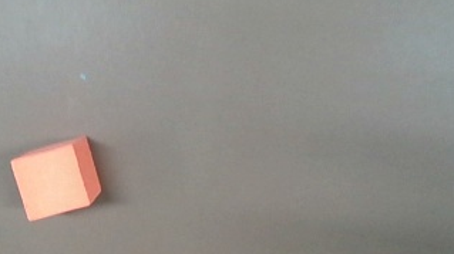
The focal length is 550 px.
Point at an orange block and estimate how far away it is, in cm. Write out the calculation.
Pixel: (57, 179)
Edge pixels: (48, 147), (65, 211)
Size in pixels = √((65 - 48)² + (211 - 147)²) = 66 px
Actual size ≈ 6.2 cm
Depth = focal length · actual size / size in pixels = 550 · 6.2 / 66 = 51.7 cm
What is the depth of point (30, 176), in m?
0.512
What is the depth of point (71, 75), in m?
0.552
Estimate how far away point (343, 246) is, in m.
0.557
